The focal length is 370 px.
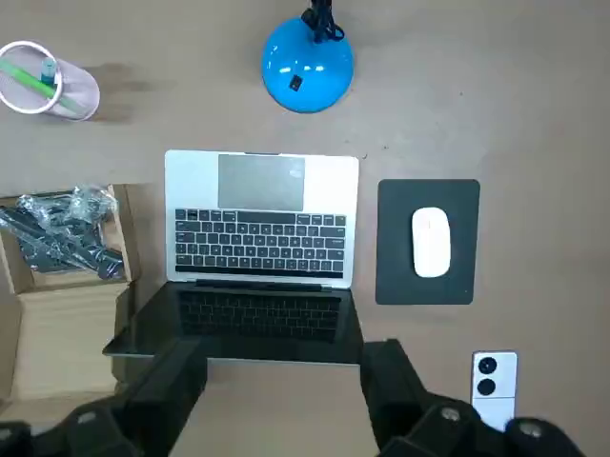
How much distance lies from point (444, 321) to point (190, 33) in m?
0.61

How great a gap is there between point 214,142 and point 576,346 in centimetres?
69.4

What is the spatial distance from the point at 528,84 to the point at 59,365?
0.84 meters

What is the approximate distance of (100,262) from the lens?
0.58 meters

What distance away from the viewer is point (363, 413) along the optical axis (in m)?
0.65

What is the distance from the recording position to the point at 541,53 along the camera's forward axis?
22.01 inches

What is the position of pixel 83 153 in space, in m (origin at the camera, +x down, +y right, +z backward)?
(-0.126, -0.358, -0.584)

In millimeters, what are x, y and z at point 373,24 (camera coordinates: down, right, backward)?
(-316, 99, -555)

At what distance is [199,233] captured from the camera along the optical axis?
0.60 meters

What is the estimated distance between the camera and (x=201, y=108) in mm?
573

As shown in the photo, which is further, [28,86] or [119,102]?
[119,102]

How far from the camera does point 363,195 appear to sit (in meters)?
0.59

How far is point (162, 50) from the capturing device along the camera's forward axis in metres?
0.56

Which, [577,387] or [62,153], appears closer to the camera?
[62,153]

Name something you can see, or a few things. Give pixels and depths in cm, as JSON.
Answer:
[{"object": "open laptop", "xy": [262, 238], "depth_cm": 59.6}, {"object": "phone", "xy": [494, 381], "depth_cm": 63.3}, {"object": "mouse", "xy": [431, 242], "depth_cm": 57.7}]

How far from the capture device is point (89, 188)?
0.53 m

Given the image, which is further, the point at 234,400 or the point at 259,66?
the point at 234,400

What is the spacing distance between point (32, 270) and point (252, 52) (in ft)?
1.65
